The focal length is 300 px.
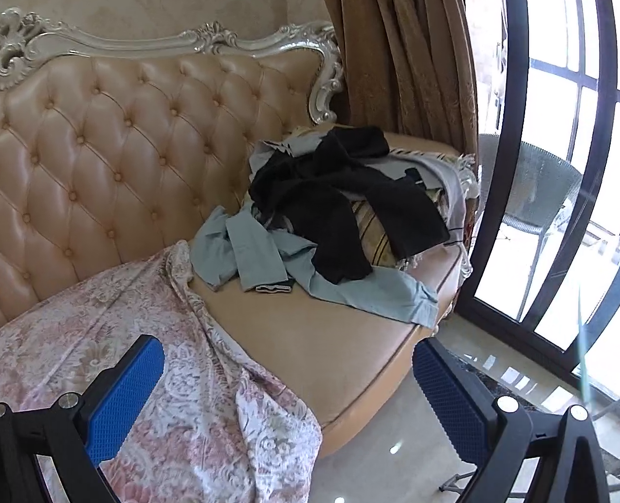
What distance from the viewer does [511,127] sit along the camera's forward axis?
724mm

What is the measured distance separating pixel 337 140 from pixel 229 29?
0.84 metres

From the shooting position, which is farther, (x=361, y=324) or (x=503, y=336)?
(x=503, y=336)

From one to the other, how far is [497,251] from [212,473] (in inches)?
45.40

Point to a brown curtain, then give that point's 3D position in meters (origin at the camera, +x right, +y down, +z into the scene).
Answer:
(400, 37), at (0.284, -0.639, 0.704)

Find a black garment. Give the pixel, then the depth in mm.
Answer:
(341, 207), 597 mm

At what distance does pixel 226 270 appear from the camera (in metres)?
0.61

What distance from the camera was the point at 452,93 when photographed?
71.4 centimetres

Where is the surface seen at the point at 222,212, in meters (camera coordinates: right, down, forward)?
(-0.253, -0.114, 0.843)

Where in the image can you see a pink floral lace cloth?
[183,385]

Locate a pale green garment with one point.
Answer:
[254, 256]

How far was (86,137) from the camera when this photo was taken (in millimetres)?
554

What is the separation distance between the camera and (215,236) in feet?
2.46

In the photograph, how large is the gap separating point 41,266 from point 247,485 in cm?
70.9

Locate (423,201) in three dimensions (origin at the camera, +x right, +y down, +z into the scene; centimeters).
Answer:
(22.8, -10.0, 56.8)

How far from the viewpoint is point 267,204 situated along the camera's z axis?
0.70 metres

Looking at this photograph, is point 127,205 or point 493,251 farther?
point 493,251

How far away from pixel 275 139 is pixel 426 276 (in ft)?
2.03

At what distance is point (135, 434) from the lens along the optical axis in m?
0.29

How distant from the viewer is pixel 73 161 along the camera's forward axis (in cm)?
54.2

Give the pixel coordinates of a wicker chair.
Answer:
[531, 198]

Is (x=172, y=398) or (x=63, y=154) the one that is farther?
(x=63, y=154)
